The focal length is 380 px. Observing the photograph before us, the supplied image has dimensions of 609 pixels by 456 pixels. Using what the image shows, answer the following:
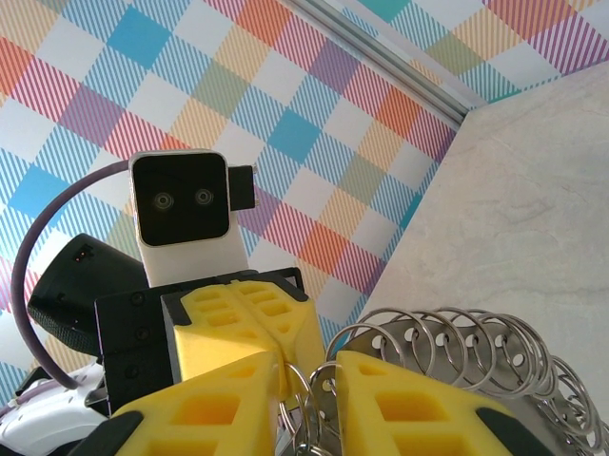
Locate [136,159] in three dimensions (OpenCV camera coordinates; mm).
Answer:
(-69, -29, 156)

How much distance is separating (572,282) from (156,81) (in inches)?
29.16

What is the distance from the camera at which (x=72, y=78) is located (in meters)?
0.687

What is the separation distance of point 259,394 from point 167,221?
0.384ft

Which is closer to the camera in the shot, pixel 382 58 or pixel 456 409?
pixel 456 409

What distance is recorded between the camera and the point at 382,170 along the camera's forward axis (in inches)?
32.92

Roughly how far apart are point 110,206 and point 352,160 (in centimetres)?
50.1

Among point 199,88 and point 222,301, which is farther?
point 199,88

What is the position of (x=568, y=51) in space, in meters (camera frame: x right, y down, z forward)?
(0.409, -0.271, 0.565)

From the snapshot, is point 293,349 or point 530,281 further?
point 530,281

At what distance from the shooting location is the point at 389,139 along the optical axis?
83.6cm

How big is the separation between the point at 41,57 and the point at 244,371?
0.825 metres

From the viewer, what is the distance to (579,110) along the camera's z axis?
0.517 m

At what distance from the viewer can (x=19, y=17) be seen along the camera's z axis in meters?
0.662

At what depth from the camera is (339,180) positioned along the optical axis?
814 millimetres

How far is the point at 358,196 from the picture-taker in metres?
0.826

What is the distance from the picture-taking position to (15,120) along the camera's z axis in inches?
26.40
